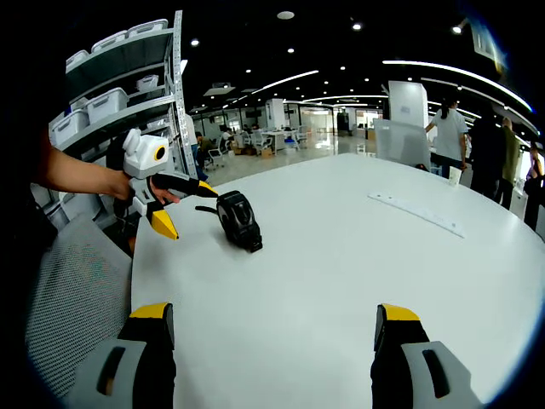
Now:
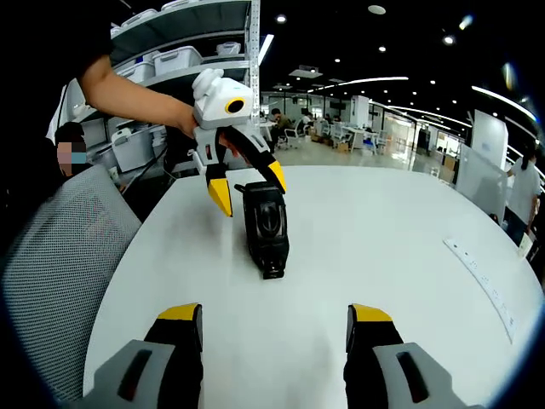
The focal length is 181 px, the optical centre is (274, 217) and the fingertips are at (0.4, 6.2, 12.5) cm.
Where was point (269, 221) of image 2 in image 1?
[244, 212]
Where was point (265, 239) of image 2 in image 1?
[243, 226]
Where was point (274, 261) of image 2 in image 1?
[253, 239]
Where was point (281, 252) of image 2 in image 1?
[255, 233]
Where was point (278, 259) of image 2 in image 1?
[255, 237]
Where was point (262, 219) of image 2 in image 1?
[239, 212]
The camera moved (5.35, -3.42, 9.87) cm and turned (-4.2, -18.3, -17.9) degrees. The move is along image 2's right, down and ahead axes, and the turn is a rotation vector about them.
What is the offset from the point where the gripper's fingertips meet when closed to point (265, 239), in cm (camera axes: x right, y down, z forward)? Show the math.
In image 1: (243, 226)
Lens distortion: small
With the camera's turn undone = (243, 226) rotated by (4.2, 18.3, 17.9) degrees = (301, 212)
Shift in x = 301 - 265 = 36 px
Pixels from centre = 301 - 274 = 27 px
Depth = (focal length × move right - pixels from centre × move ahead) / shift = (181 × 5.35 - 27 × 9.87) / 36 = (968.35 - 266.49) / 36 = 701.86 / 36 = 19.5 cm
Right of the camera = (x - centre x) × depth / focal length = (265 - 274) × 19.5 / 181 = -1.0 cm
Down from the camera = (y - centre y) × depth / focal length = (239 - 217) × 19.5 / 181 = 2.4 cm
From the fingertips = (right, down, depth) - fingertips = (-1.0, 2.4, 19.5) - (0.4, 6.2, 12.5) = (-1.4, -3.8, 7.0) cm
Between the fingers? no
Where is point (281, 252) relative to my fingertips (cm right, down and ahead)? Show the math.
In image 1: (255, 233)
Lens distortion: small
With the camera's turn undone = (255, 233) rotated by (4.2, 18.3, 17.9) degrees = (311, 222)
Shift in x = 311 - 281 = 30 px
Pixels from centre = 311 - 274 = 37 px
Depth = (focal length × move right - pixels from centre × move ahead) / shift = (181 × 5.35 - 37 × 9.87) / 30 = (968.35 - 365.19) / 30 = 603.16 / 30 = 20.1 cm
Right of the camera = (x - centre x) × depth / focal length = (281 - 274) × 20.1 / 181 = 0.8 cm
Down from the camera = (y - centre y) × depth / focal length = (252 - 217) × 20.1 / 181 = 3.9 cm
From the fingertips = (right, down, depth) - fingertips = (0.8, 3.9, 20.1) - (0.4, 6.2, 12.5) = (0.4, -2.3, 7.6) cm
Between the fingers? no
